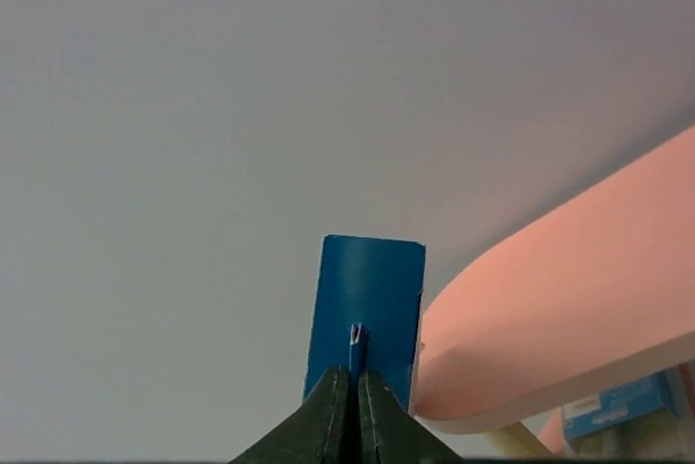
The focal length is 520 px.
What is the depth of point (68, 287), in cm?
55.6
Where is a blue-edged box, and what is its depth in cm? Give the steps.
Position in the image: (636, 399)
Edge pixels: (563, 420), (669, 391)
Apparent size = √((669 − 563)² + (420 − 391)²) = 110 px
Physical size ≈ 8.3 cm
Depth = focal length × physical size ÷ apparent size = 520 × 8.3 ÷ 110 = 39.2 cm
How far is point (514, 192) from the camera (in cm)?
39.4
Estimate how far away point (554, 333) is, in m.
0.284
